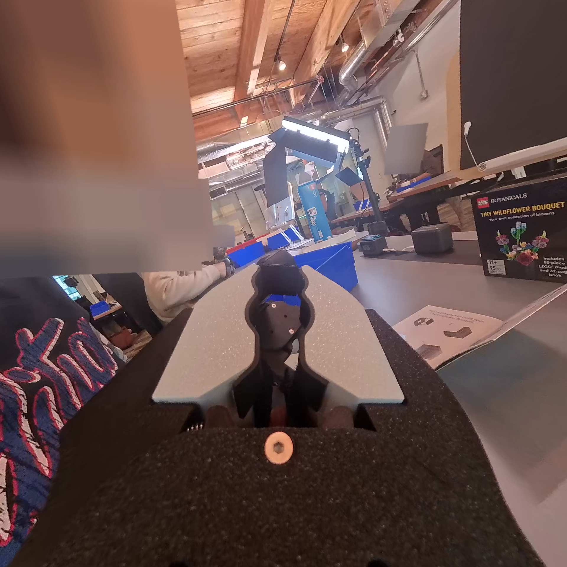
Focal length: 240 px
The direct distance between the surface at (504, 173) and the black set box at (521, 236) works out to 158.8 cm.
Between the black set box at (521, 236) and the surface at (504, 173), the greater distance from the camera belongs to the surface at (504, 173).
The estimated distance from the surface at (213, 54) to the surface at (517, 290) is 461.9 cm.
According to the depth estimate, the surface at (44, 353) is 24.5 cm from the camera.
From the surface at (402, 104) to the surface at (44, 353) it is 650.0 cm.
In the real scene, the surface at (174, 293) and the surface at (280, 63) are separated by 450.5 cm, point to point.
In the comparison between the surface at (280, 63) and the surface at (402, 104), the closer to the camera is the surface at (280, 63).
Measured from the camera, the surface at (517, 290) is 32.4 cm away.
